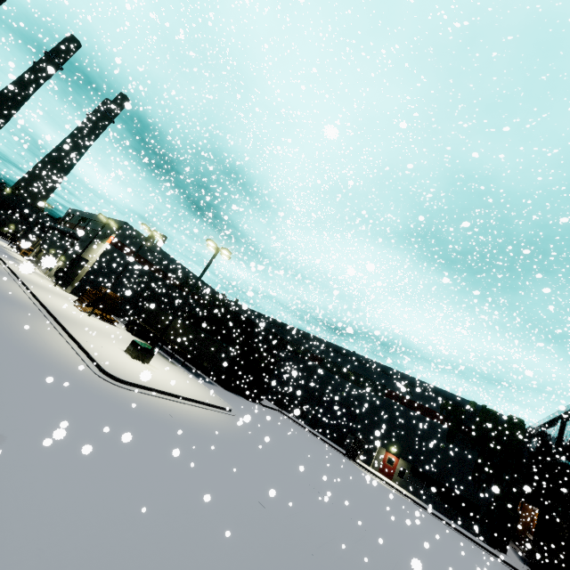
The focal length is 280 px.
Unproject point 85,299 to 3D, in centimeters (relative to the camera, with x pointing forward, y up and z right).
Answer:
(2931, -151, -2047)

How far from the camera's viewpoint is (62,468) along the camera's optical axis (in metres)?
6.51

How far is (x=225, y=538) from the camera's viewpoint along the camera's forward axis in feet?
23.8

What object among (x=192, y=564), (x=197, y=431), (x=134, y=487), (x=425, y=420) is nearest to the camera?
(x=192, y=564)

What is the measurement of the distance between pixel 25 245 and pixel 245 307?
5.73m

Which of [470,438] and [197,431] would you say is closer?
[197,431]

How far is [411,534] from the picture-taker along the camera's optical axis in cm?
1625

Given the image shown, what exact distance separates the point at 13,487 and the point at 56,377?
6.66 m

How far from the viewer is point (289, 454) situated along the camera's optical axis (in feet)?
61.2

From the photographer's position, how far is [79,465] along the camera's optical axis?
693 centimetres

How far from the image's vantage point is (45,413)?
27.0 ft

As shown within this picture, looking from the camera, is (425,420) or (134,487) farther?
(425,420)

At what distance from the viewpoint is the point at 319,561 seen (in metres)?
8.56

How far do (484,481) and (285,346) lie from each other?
26.5 m

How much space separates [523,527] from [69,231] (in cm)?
7409

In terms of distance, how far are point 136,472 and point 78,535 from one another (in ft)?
9.37

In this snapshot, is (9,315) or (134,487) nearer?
(134,487)

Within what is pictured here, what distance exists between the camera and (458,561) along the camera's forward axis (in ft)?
53.3

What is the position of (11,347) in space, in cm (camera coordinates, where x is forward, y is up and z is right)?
(1125, -248, -1081)

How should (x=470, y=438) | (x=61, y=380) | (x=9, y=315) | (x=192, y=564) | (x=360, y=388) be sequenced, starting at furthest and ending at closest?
(x=360, y=388)
(x=470, y=438)
(x=9, y=315)
(x=61, y=380)
(x=192, y=564)

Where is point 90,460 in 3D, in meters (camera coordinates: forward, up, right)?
(7.30, -4.50, -4.98)

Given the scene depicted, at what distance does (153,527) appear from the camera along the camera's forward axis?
628 centimetres

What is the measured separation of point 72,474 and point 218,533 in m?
3.83
